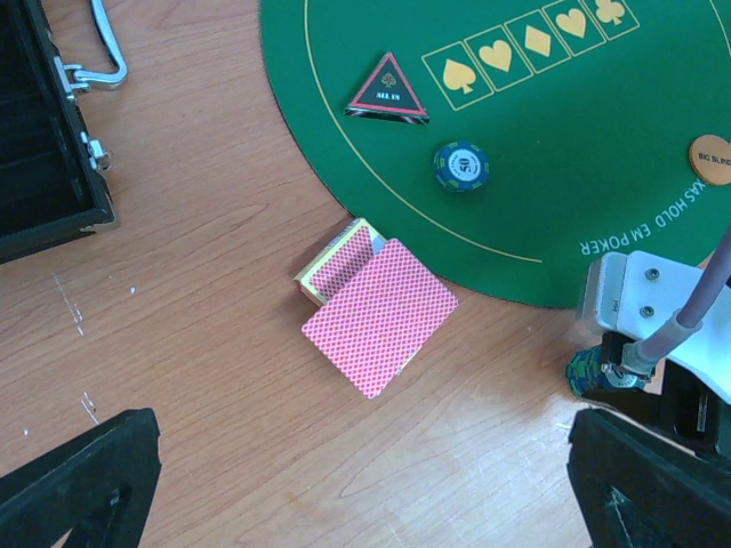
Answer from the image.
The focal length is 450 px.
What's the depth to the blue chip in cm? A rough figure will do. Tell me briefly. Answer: Somewhere near 34 centimeters.
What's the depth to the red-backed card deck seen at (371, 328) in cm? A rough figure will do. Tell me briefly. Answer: Somewhere near 29 centimeters.
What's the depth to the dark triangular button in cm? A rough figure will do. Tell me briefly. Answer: Somewhere near 35 centimeters.
